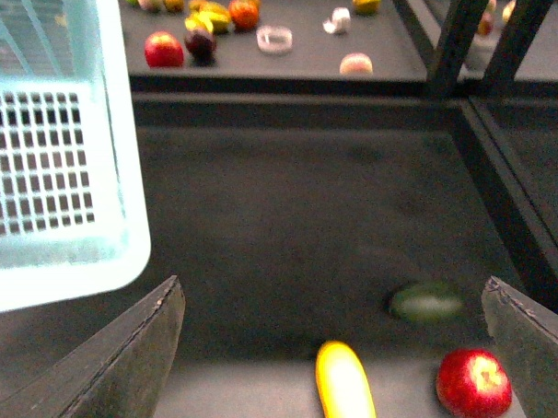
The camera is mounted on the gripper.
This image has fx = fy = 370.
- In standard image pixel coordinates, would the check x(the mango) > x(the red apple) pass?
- no
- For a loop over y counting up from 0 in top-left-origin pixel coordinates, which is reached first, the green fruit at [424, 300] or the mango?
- the green fruit
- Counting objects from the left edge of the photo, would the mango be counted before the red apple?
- yes
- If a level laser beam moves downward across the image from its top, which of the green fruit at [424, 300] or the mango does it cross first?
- the green fruit
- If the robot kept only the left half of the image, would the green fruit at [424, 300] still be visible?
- no
